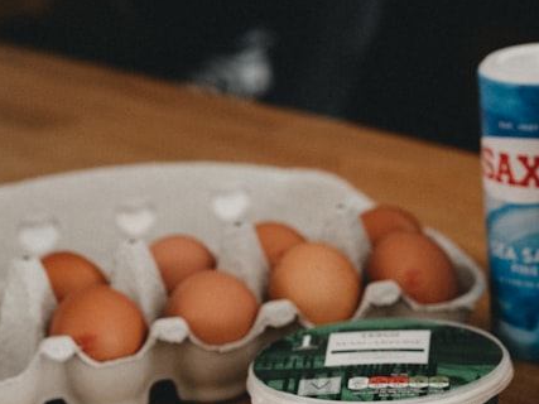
camera depth of the white plastic tub at (380,399): 104.1 centimetres
depth at the container lid at (378,369): 106.7 centimetres
straight-line distance the container lid at (378,369) to the white plastic tub at (380,399): 2.9 centimetres
